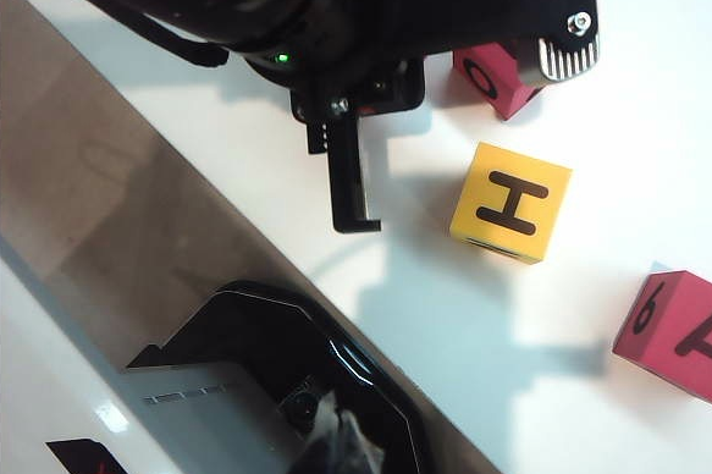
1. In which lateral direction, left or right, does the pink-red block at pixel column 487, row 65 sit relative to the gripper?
Right!
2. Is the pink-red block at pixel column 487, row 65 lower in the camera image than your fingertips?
No.
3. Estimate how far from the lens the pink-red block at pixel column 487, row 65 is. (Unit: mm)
That's 300 mm.
